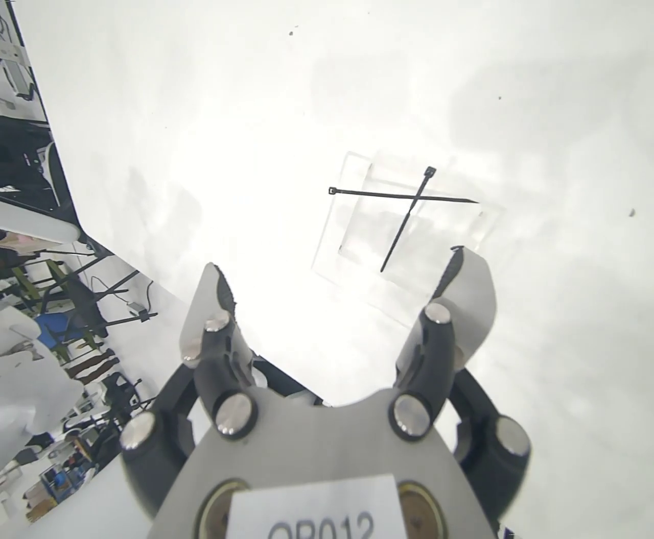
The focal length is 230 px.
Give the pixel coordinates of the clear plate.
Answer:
(352,239)

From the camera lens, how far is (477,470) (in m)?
0.066

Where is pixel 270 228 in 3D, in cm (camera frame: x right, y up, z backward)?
(-7.7, 2.8, -25.2)

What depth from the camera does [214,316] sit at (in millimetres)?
89

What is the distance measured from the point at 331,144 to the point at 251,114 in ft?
0.300

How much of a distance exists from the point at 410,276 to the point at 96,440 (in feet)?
14.969

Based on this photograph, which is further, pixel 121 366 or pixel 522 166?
pixel 121 366

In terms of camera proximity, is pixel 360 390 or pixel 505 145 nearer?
pixel 505 145

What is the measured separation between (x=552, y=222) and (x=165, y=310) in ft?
8.081

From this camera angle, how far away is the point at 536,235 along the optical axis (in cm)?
14.1

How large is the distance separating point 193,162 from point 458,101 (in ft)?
0.935

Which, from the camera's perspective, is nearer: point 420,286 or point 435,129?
point 435,129

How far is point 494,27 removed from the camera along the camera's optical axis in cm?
12.0

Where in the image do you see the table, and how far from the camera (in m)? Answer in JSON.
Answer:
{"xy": [205, 127], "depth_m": 0.246}

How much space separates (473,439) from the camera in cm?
7.5

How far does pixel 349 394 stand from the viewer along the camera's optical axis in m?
0.265

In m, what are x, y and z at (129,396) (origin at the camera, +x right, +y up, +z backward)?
(-2.893, -1.965, -3.126)

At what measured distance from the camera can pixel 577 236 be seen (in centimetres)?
13.2

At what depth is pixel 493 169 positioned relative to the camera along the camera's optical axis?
140 millimetres
